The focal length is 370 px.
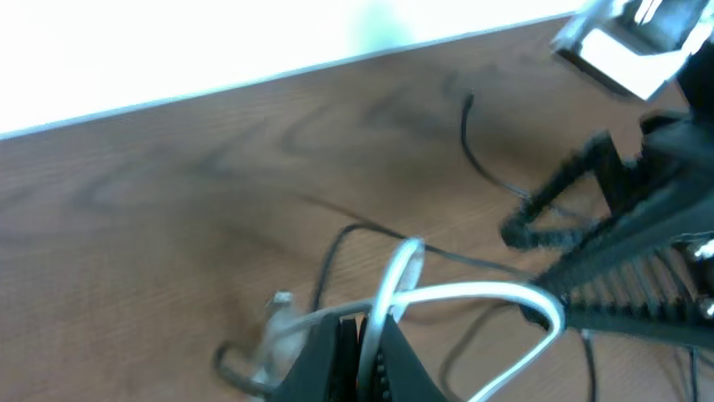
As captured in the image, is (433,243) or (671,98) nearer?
(433,243)

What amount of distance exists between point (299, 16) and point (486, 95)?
0.908 ft

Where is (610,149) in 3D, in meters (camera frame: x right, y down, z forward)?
(0.135, -0.028, 0.195)

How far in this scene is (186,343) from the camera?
308 mm

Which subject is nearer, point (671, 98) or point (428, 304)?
point (428, 304)

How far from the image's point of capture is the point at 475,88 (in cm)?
52.8

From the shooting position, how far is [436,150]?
0.46 m

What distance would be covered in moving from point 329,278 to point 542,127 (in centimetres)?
37.0

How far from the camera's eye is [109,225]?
34.3 centimetres

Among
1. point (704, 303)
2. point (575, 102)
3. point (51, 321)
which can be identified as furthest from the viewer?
point (575, 102)

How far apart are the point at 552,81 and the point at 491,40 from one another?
0.11 meters

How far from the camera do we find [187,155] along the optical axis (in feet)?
1.29

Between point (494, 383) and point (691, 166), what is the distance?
0.28 metres

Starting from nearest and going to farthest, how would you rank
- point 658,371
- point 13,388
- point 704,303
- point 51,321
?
1. point 704,303
2. point 13,388
3. point 51,321
4. point 658,371

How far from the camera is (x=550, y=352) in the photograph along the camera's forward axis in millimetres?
361

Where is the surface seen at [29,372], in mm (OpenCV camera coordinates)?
(-249, 131, 280)

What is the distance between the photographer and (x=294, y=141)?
1.400 feet

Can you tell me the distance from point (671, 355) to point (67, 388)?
0.56 meters

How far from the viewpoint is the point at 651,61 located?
135 millimetres

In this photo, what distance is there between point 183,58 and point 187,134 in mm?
78

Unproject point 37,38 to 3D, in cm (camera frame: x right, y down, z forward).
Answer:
(-26.9, -13.7, 31.0)

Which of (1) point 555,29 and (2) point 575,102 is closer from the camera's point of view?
(2) point 575,102

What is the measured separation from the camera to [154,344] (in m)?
0.30
